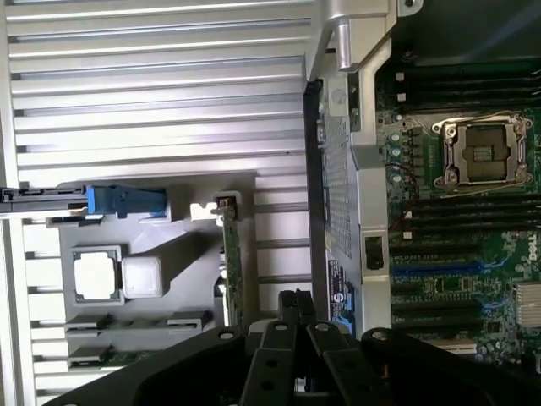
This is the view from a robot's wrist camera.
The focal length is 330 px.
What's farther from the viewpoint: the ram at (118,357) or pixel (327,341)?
The ram at (118,357) is deeper.
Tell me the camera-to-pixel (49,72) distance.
366 mm, roughly.
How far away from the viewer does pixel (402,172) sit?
Pixel (402,172) sits about 342 mm away.
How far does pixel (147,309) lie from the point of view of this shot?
The depth is 362 mm.
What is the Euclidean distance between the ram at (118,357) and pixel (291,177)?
Approximately 271 mm.
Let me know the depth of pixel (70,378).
Around 378 mm.
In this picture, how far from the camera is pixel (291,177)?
Pixel (291,177) sits about 362 mm away.
